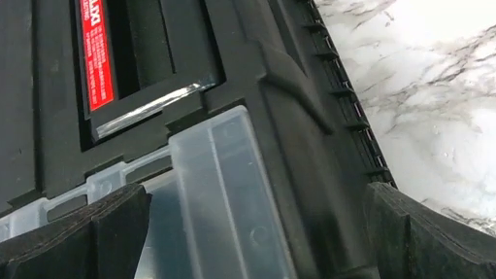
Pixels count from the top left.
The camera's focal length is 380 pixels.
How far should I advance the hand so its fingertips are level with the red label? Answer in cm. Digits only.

8.8

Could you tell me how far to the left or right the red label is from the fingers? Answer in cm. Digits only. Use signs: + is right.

-8.6

